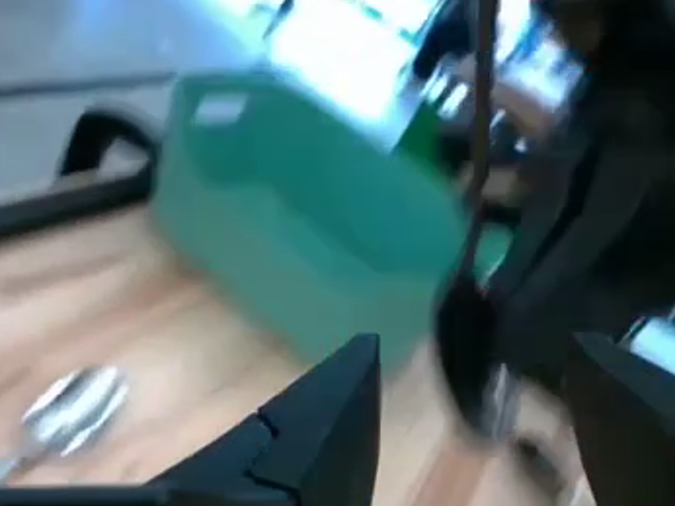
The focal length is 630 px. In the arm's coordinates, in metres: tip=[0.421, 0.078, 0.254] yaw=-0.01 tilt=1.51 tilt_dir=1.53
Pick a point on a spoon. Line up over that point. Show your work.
Spoon: pixel (67, 419)
Going straight down, the gripper lands: below the picture
Gap right in the picture ≈ -0.093 m
Gap up in the picture ≈ 0.173 m
Picture right, in the arm's axes = (cos(yaw), sin(yaw)) = (cos(-0.01), sin(-0.01)) = (1.000, -0.010)
Picture up, in the arm's axes = (-sin(yaw), cos(yaw)) = (0.010, 1.000)
Move = gap right × picture right + gap up × picture up = -0.093 × (1.000, -0.010) + 0.173 × (0.010, 1.000) = (-0.091, 0.174) m
New position = tip + move = (0.421, 0.078) + (-0.091, 0.174) = (0.330, 0.252) m
Length of the move = √((-0.091)² + 0.174²) = 0.196 m
Lined up already (within 0.02 m)? 0.196 ≥ 0.02, so no
